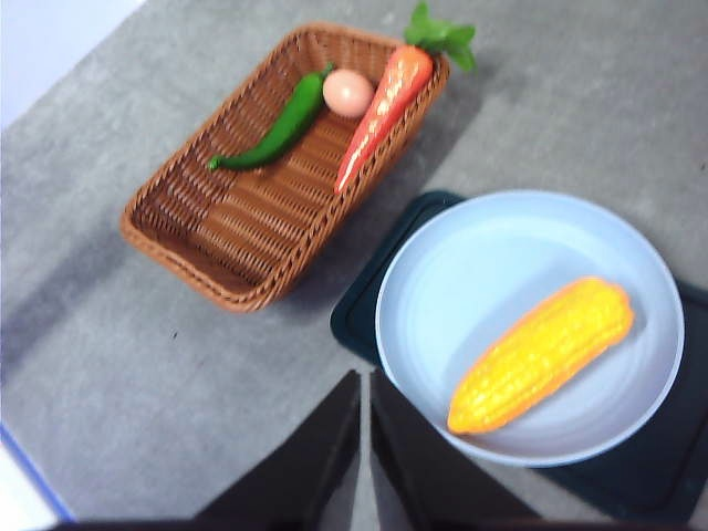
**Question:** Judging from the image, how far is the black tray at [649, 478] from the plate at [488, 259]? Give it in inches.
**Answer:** around 7.1 inches

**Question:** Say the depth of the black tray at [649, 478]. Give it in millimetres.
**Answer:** around 299 millimetres

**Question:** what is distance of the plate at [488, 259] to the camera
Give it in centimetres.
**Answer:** around 39.8 centimetres

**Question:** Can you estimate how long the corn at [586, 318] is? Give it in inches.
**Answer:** around 5.4 inches

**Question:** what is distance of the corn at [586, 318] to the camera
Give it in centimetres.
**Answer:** around 30.7 centimetres

